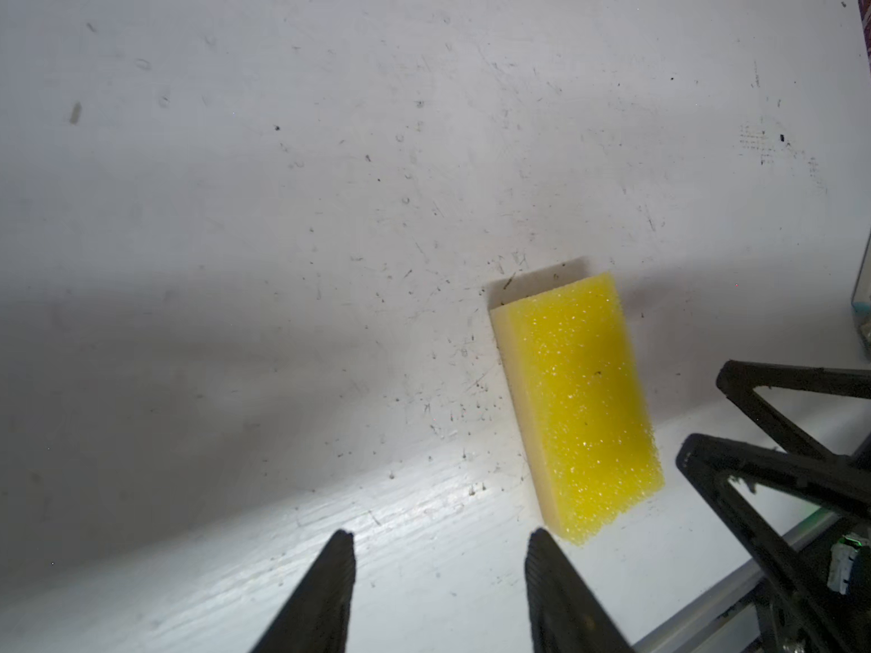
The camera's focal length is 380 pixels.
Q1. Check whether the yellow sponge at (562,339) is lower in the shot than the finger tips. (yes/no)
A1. No

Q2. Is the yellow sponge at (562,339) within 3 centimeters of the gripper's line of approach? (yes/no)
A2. No

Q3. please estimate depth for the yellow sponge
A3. 19 centimeters

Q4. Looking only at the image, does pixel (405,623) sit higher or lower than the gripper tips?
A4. Lower

